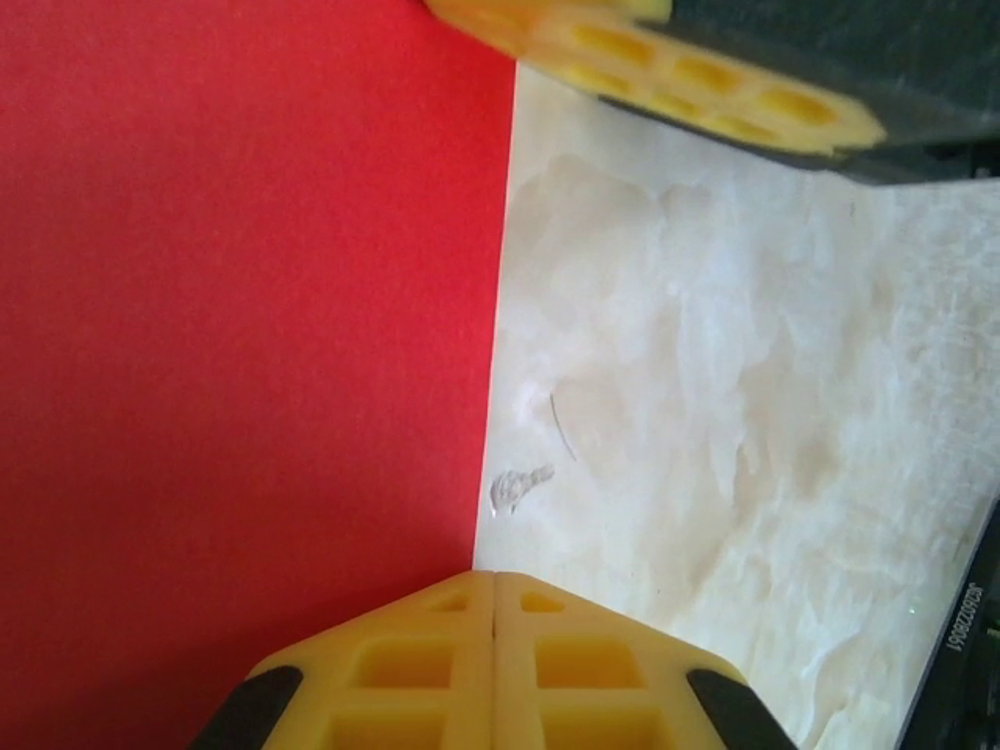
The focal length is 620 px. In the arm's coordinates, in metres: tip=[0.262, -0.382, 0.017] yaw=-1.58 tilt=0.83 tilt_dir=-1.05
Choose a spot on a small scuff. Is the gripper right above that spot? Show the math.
Small scuff: pixel (521, 485)
Spot straight below the gripper: (478, 596)
Offset right in the picture ≈ 0.009 m
Offset up in the picture ≈ 0.016 m
Picture right, in the arm's axes = (cos(yaw), sin(yaw)) = (cos(-1.58), sin(-1.58)) = (-0.009, -1.000)
Picture up, in the arm's axes = (-sin(yaw), cos(yaw)) = (1.000, -0.009)
Move = offset right × picture right + offset up × picture up = 0.009 × (-0.009, -1.000) + 0.016 × (1.000, -0.009) = (0.016, -0.009) m
New position = tip + move = (0.262, -0.382) + (0.016, -0.009) = (0.278, -0.391) m
Length of the move = √(0.016² + (-0.009)²) = 0.018 m
Lined up (within 0.02 m)? 0.018 < 0.02, so yes
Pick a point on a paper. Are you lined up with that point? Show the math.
Paper: pixel (235, 344)
Spot straight below the gripper: (478, 596)
Offset right in the picture ≈ -0.035 m
Offset up in the picture ≈ 0.040 m
Picture right, in the arm's axes = (cos(yaw), sin(yaw)) = (cos(-1.58), sin(-1.58)) = (-0.009, -1.000)
Picture up, in the arm's axes = (-sin(yaw), cos(yaw)) = (1.000, -0.009)
Move = offset right × picture right + offset up × picture up = -0.035 × (-0.009, -1.000) + 0.040 × (1.000, -0.009) = (0.040, 0.035) m
New position = tip + move = (0.262, -0.382) + (0.040, 0.035) = (0.302, -0.347) m
Length of the move = √(0.040² + 0.035²) = 0.053 m
Lined up (within 0.02 m)? 0.053 ≥ 0.02, so no
